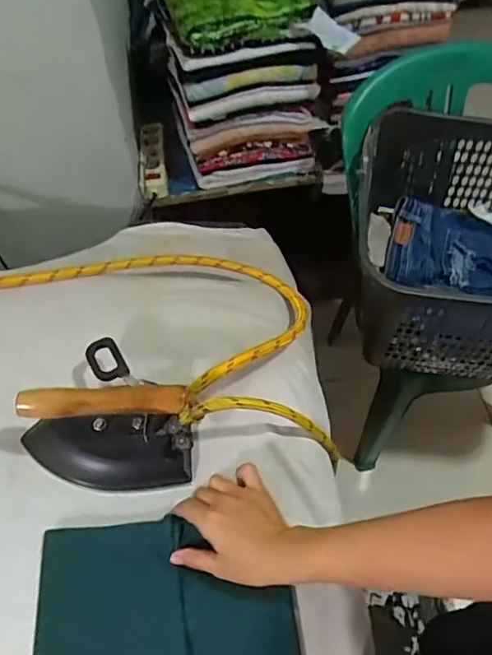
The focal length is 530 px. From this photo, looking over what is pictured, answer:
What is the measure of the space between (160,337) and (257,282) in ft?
0.616

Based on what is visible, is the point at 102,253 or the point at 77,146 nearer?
the point at 102,253

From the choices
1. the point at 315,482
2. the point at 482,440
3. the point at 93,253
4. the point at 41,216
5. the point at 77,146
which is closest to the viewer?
the point at 315,482

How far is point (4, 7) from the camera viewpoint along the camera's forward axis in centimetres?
81.5

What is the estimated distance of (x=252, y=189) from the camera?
114.4 cm

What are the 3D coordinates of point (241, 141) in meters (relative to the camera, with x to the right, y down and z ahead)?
(-0.009, -0.370, 1.060)

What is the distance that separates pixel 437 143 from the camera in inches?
41.39

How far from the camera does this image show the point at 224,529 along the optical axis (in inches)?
20.27

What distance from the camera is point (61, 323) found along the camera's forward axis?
2.247 feet

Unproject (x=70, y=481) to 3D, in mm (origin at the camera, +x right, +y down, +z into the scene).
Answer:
(-201, 176, 604)

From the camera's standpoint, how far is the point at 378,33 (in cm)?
110.2

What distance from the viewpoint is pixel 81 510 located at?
1.927 feet

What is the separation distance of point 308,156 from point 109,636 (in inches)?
36.83

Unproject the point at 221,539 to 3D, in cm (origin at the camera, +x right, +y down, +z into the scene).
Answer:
(-2.4, 20.8, 51.6)

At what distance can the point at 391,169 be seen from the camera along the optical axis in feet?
3.691

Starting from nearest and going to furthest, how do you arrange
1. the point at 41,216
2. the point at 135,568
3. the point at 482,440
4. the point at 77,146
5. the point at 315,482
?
the point at 135,568 → the point at 315,482 → the point at 77,146 → the point at 41,216 → the point at 482,440

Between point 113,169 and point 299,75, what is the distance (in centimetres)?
39.7

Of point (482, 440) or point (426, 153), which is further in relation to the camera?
point (482, 440)

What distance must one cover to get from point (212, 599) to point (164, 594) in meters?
0.050

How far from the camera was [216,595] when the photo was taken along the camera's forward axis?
21.48 inches

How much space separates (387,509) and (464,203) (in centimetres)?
89.3

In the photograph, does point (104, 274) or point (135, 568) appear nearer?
point (135, 568)

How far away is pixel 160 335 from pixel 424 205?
0.629 metres
